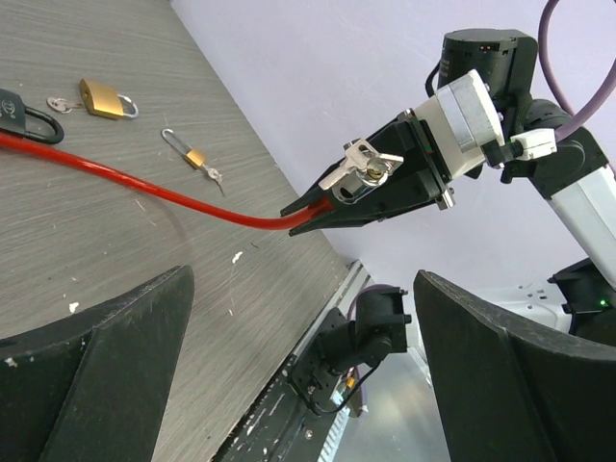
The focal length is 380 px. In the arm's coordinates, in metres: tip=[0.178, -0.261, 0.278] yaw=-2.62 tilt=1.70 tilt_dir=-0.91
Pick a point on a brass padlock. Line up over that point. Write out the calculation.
Brass padlock: pixel (101, 98)
Spot straight below the gripper: (29, 451)
Error right in the image ~ -0.130 m (as if seen from straight overhead; perspective puts the point's pixel right of the landing spot)
Error up in the image ~ 0.358 m
Image right, in the arm's axes = (cos(yaw), sin(yaw)) = (cos(-2.62), sin(-2.62)) = (-0.867, -0.498)
Image up, in the arm's axes = (-sin(yaw), cos(yaw)) = (0.498, -0.867)
Move = error right * image right + error up * image up = -0.130 * (-0.867, -0.498) + 0.358 * (0.498, -0.867) = (0.291, -0.246) m
Goal = tip + move = (0.178, -0.261) + (0.291, -0.246) = (0.469, -0.507) m
Length of the move = sqrt(0.291**2 + (-0.246)**2) = 0.381 m
Lined up before moving (within 0.02 m)? 0.381 >= 0.02, so no
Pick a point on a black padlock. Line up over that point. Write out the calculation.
Black padlock: pixel (15, 119)
Spot straight below the gripper: (29, 451)
Error right in the image ~ -0.161 m
Error up in the image ~ 0.236 m
Image right, in the arm's axes = (cos(yaw), sin(yaw)) = (cos(-2.62), sin(-2.62)) = (-0.867, -0.498)
Image up, in the arm's axes = (-sin(yaw), cos(yaw)) = (0.498, -0.867)
Move = error right * image right + error up * image up = -0.161 * (-0.867, -0.498) + 0.236 * (0.498, -0.867) = (0.257, -0.124) m
Goal = tip + move = (0.178, -0.261) + (0.257, -0.124) = (0.435, -0.385) m
Length of the move = sqrt(0.257**2 + (-0.124)**2) = 0.285 m
Lined up before moving (within 0.02 m)? 0.285 >= 0.02, so no
